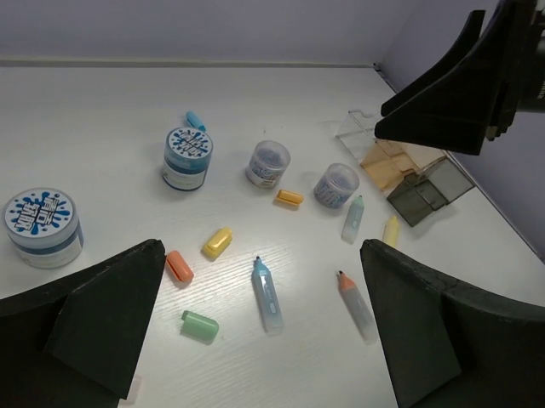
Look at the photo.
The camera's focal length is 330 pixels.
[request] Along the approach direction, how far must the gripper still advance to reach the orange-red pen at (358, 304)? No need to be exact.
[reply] 4 in
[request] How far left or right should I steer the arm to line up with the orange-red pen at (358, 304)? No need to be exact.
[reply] Right 5 in
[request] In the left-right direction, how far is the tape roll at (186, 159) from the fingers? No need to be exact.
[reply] Left 4 in
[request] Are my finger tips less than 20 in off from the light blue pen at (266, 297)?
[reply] Yes
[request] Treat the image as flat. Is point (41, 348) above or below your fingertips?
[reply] Below
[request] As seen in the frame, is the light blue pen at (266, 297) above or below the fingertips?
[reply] Below
